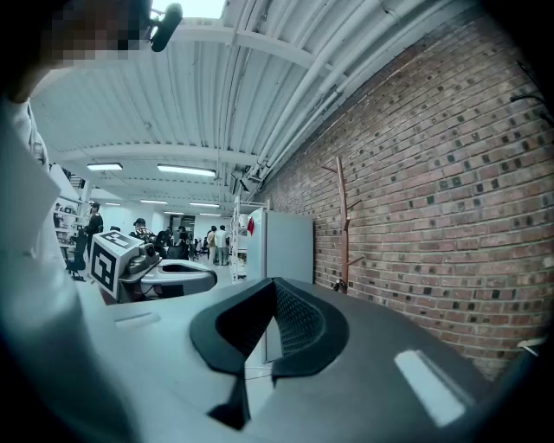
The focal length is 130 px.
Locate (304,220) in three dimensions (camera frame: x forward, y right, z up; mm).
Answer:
(1226, 257, -19)

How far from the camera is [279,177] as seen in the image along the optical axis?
233.6 centimetres

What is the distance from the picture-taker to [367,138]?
766mm

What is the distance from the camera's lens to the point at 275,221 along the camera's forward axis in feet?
3.608

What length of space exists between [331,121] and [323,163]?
1.525 feet

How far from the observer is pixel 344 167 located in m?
0.987

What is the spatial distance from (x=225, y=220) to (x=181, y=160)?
243.1 cm

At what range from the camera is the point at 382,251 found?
675 mm

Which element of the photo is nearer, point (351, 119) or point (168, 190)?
point (351, 119)

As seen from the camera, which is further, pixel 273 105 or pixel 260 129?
pixel 260 129

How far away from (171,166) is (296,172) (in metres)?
2.366

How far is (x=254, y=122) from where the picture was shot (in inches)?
65.98

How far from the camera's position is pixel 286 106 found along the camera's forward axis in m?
1.055

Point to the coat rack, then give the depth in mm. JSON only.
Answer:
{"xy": [343, 225], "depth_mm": 607}

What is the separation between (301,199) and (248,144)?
4.984 ft

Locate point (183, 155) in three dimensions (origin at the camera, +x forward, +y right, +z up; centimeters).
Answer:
(204.6, -179.1, 120.8)

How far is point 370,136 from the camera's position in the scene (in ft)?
2.442

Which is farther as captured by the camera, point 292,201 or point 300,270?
point 292,201
